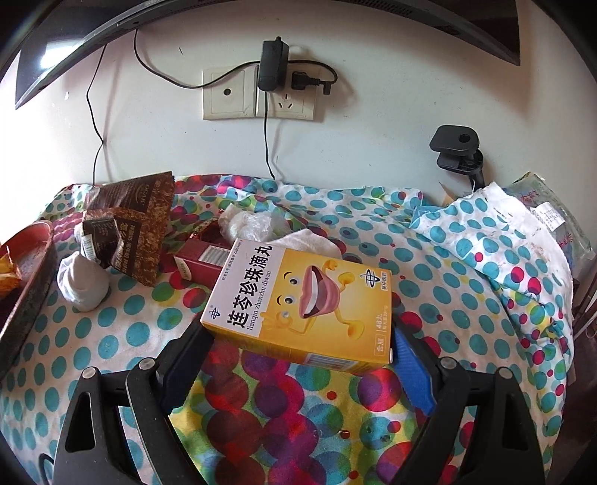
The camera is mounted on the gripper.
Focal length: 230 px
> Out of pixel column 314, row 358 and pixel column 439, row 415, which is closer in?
Pretty sure it's pixel column 439, row 415.
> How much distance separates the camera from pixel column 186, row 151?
Close to 0.324 m.
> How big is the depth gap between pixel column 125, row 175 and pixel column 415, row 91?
That's about 0.088 m.
